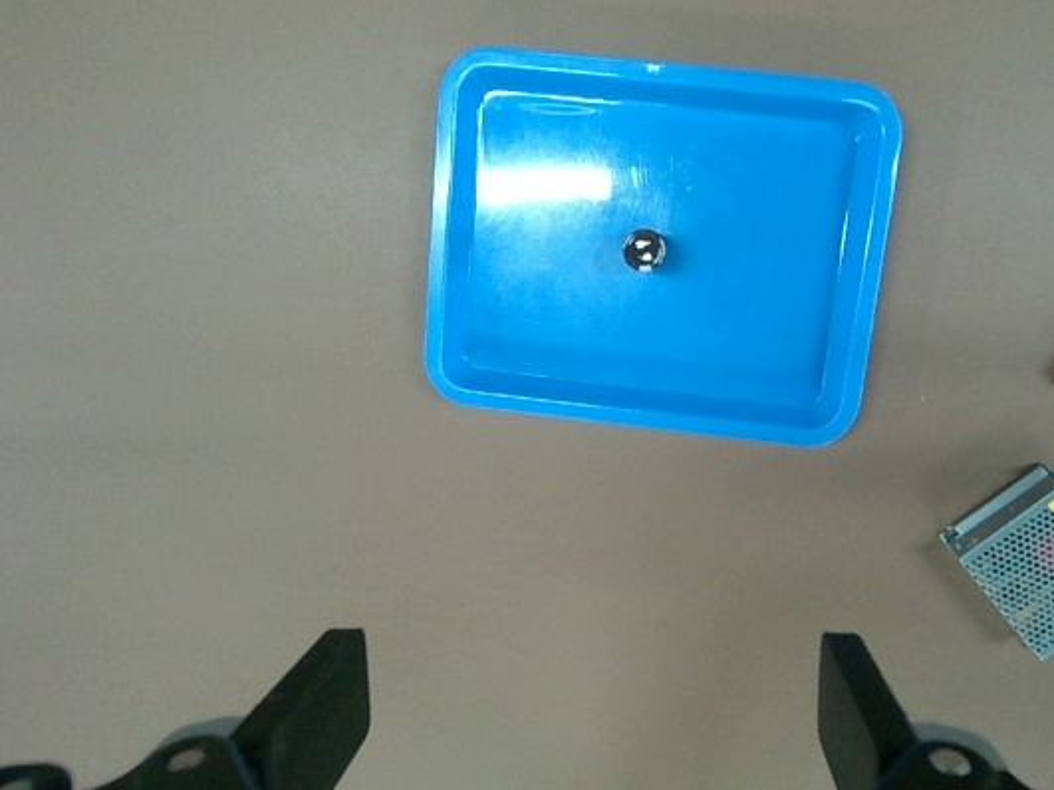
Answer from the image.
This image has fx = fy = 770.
1. width of the blue tray?
approximately 13.2 inches
2. What's the distance between the tiny black capacitor @ (648, 253) and the blue tray @ (459, 219)?
approximately 6.0 inches
